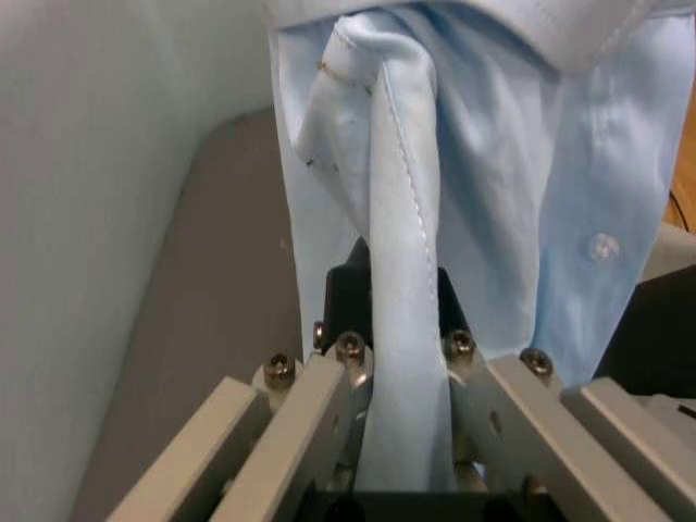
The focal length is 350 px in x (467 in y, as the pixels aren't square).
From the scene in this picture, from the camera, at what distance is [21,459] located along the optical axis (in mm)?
452

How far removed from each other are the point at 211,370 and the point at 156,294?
0.210 m

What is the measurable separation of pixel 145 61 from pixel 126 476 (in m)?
0.553

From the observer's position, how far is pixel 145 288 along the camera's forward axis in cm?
66.4

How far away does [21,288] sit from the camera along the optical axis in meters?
0.453

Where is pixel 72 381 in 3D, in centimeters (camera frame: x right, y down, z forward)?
(-40.6, 13.2, 52.0)

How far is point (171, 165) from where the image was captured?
745 mm

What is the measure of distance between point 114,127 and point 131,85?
0.077 meters

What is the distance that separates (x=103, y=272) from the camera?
0.578 meters

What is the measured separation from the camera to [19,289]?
452 mm

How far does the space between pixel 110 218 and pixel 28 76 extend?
0.596 feet

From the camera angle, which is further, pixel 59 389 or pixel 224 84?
pixel 224 84

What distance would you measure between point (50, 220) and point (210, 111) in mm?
399

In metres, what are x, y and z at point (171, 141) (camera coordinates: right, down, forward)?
(-0.370, -0.193, 0.747)

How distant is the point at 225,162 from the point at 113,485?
495 millimetres

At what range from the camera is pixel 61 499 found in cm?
50.1

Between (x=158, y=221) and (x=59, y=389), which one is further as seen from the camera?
(x=158, y=221)

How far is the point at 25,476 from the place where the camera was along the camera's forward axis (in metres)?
0.458

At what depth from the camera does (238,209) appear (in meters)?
0.703

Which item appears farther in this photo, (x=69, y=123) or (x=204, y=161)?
(x=204, y=161)

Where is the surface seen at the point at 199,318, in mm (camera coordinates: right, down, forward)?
(-247, 70, 595)
